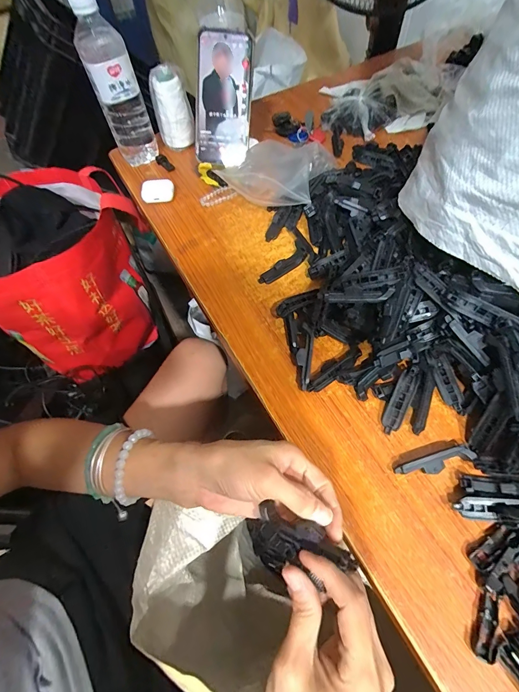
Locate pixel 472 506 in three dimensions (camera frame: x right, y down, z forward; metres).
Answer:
(0.184, 0.138, 0.283)

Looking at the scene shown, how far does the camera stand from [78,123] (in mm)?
802

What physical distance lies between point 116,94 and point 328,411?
1.754 ft

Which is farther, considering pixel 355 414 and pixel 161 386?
pixel 161 386

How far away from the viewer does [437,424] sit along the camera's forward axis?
330 millimetres

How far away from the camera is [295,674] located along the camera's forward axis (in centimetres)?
19.1

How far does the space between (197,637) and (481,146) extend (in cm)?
53.5

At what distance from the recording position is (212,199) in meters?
0.52

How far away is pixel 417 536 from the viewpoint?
28.6 centimetres

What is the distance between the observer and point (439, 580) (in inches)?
10.67

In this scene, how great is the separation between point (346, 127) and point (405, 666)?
32.03 inches

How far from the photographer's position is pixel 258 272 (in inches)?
17.47

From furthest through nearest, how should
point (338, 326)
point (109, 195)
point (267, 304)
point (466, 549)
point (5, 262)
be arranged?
1. point (5, 262)
2. point (109, 195)
3. point (267, 304)
4. point (338, 326)
5. point (466, 549)

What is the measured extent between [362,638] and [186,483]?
14.4cm

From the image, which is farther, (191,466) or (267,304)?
(267,304)

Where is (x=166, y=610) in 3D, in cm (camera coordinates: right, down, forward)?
(-9.8, 28.1, 36.1)

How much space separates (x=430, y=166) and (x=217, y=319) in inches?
10.78

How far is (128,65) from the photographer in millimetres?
468

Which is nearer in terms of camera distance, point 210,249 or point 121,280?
point 210,249

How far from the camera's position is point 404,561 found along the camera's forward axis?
0.28 m

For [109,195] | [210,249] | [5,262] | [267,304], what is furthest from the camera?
[5,262]

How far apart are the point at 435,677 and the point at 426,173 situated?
16.37 inches

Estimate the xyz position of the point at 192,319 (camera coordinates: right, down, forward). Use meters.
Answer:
(-0.160, -0.064, 0.795)
